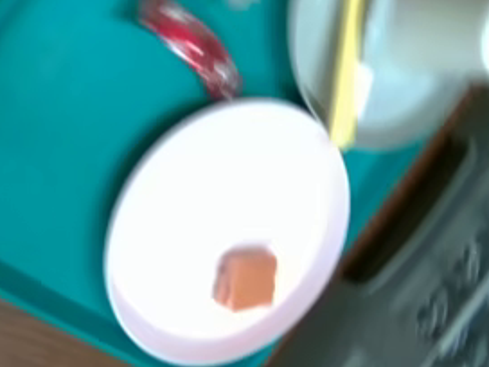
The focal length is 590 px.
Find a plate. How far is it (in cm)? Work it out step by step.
Pixel: (240, 182)
Edge pixels: (133, 338), (320, 124)
Span in pixels = sqrt((320 - 133)^2 + (338 - 124)^2) = 284 px
Real span ≈ 18.6 cm
Distance from the camera = focal length * real span / span in pixels = 590 * 18.6 / 284 = 38.6 cm
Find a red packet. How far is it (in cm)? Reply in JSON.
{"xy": [187, 36], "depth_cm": 33.7}
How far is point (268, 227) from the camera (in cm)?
42.0
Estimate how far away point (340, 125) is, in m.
0.390
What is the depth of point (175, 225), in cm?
38.0
